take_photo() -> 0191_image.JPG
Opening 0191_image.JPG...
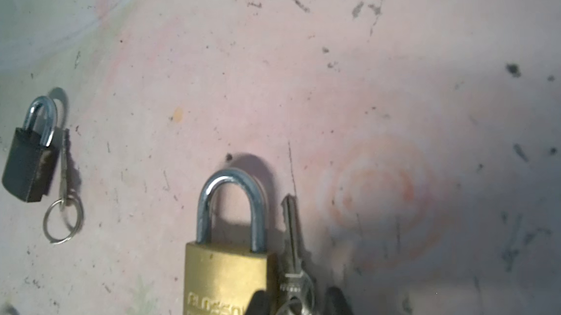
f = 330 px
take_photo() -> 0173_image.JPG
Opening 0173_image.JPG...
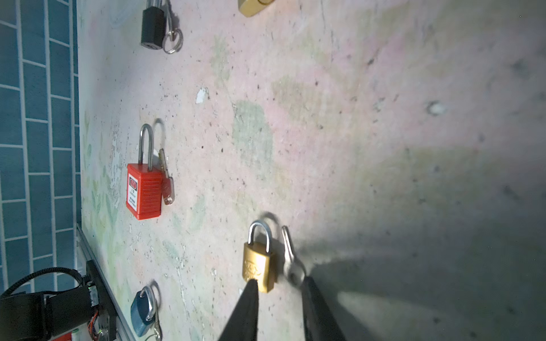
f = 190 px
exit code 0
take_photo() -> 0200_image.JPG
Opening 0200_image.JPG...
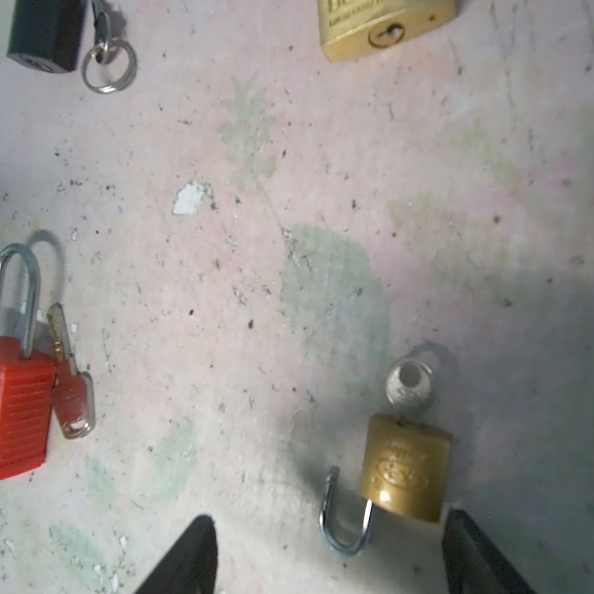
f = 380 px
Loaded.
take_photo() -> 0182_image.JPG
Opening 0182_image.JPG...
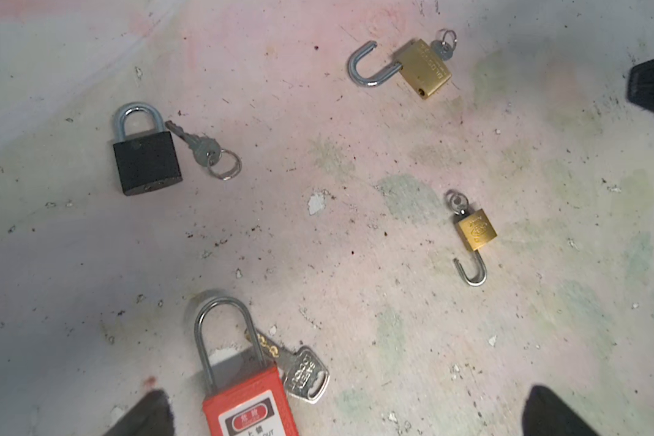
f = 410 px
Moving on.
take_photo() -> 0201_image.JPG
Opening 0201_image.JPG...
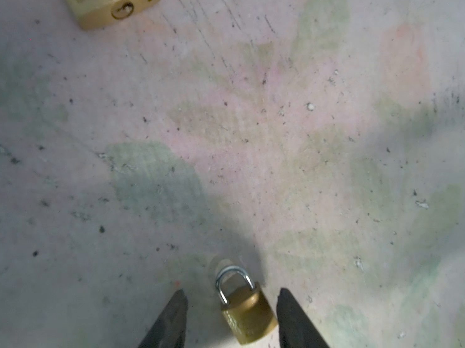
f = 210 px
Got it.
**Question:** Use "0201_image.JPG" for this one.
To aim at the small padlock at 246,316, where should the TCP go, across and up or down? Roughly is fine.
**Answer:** 8 millimeters to the right and 8 millimeters down

